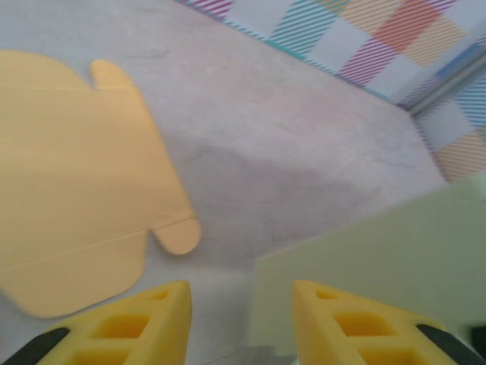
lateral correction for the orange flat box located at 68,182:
Left
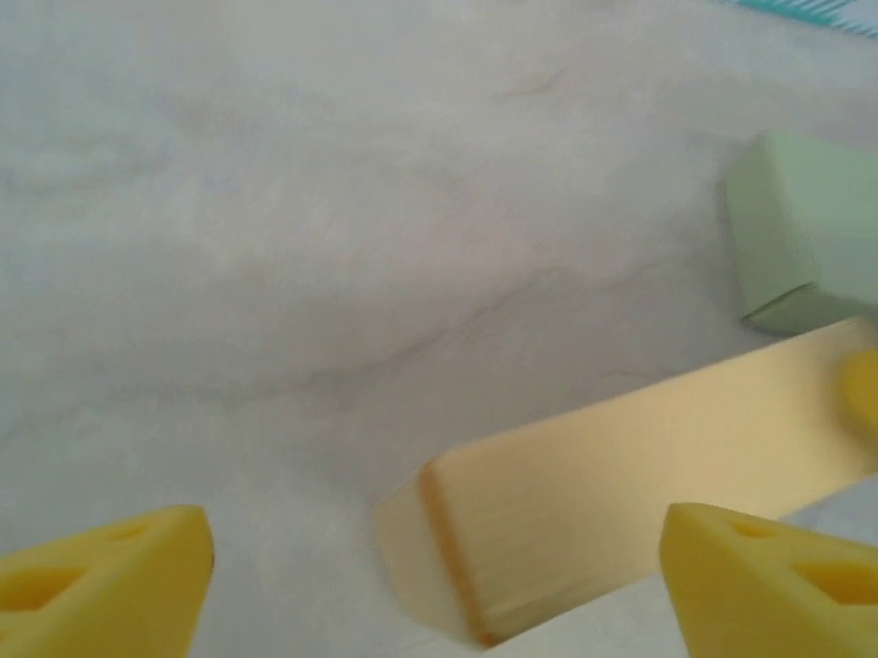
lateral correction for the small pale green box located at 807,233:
Right
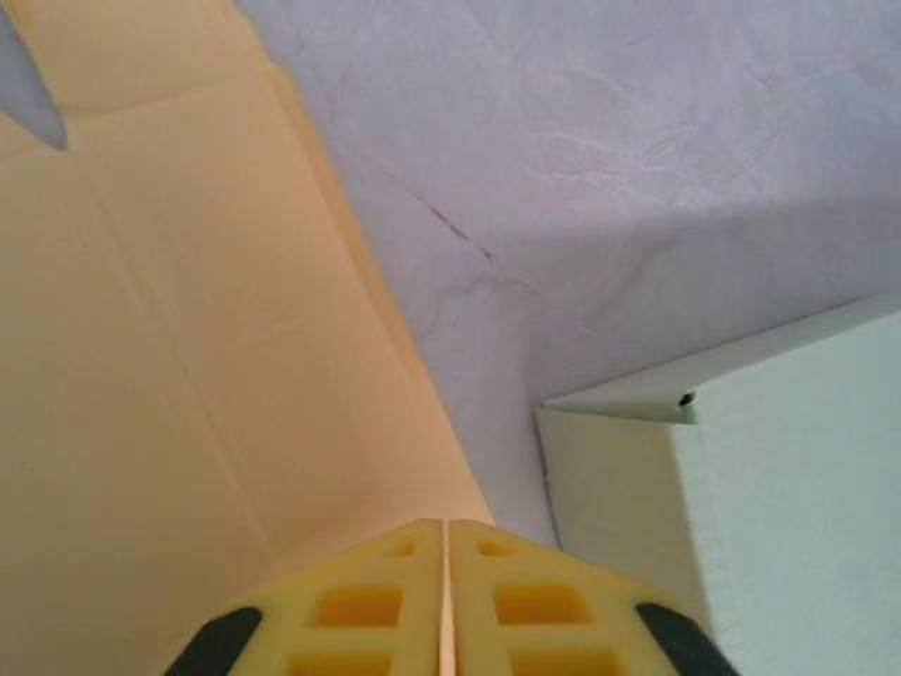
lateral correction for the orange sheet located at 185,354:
Left
